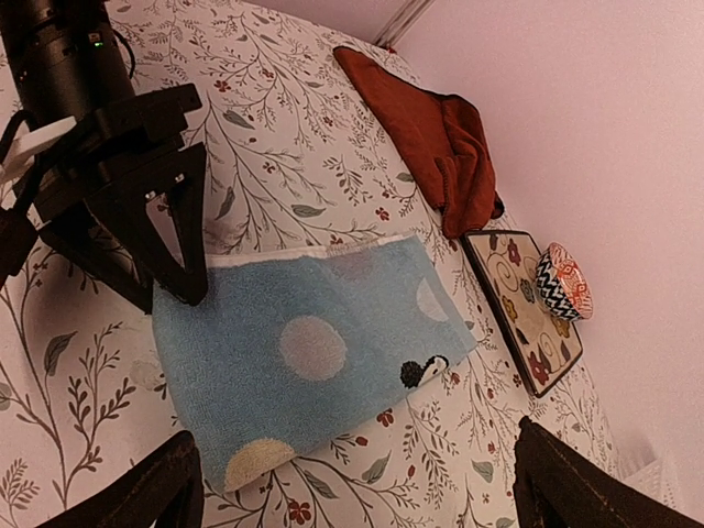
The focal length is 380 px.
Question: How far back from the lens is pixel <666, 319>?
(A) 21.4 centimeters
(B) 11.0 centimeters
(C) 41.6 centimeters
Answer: (C)

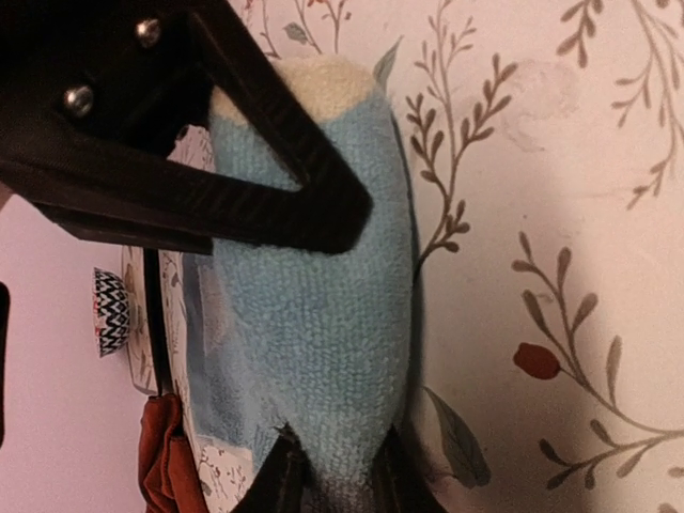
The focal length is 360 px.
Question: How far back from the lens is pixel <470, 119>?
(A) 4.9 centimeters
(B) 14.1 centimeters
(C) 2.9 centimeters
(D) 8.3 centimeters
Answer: (D)

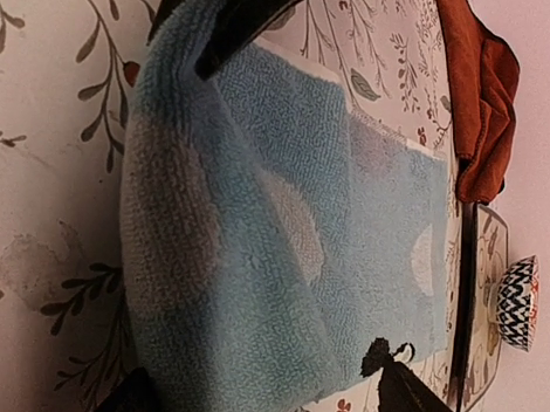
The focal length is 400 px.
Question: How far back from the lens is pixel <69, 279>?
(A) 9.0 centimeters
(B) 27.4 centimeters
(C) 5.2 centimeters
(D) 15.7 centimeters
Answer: (A)

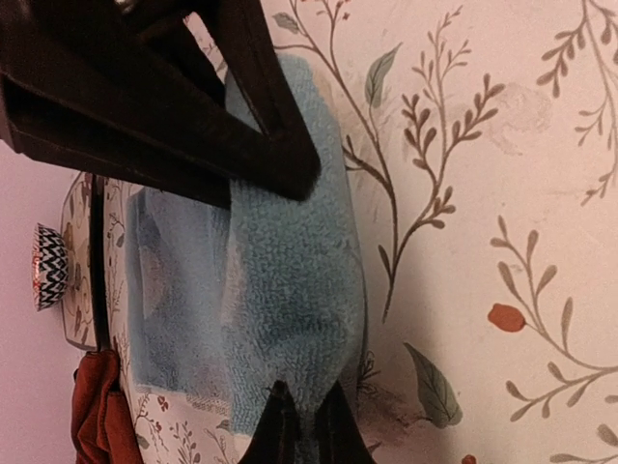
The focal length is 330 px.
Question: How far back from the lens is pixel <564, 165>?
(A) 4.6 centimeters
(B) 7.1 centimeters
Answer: (B)

